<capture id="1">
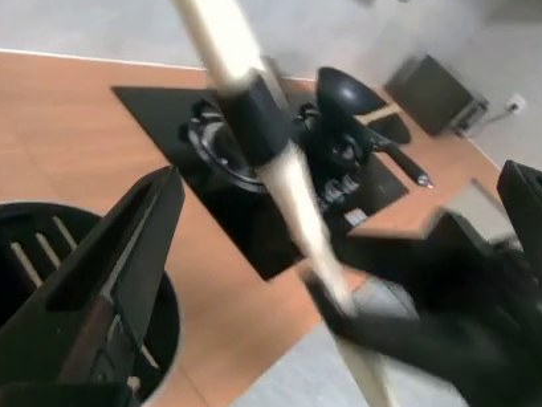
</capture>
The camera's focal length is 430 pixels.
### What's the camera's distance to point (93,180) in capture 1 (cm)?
It's 57.1 centimeters away.

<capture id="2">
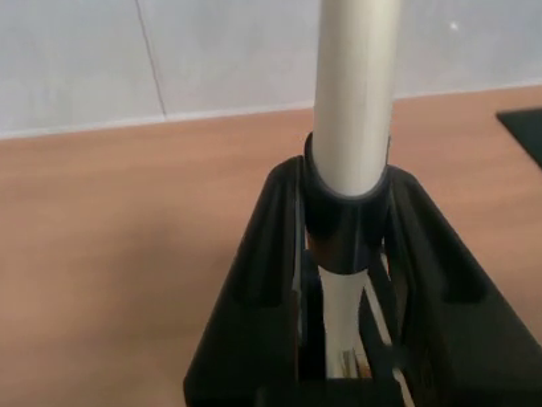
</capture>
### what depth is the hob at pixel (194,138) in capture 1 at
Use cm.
Somewhere near 76.3 centimeters.

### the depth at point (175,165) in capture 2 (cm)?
55.5 centimeters from the camera.

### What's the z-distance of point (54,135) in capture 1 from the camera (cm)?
The depth is 58.6 centimeters.

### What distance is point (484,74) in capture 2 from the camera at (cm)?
Its depth is about 67.3 centimeters.

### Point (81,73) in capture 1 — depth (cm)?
Estimated at 71.5 centimeters.

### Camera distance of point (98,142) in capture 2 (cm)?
Around 58.7 centimeters.

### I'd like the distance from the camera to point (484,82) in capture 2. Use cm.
68.3 centimeters.

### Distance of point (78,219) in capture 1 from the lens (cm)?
27.5 centimeters or so.

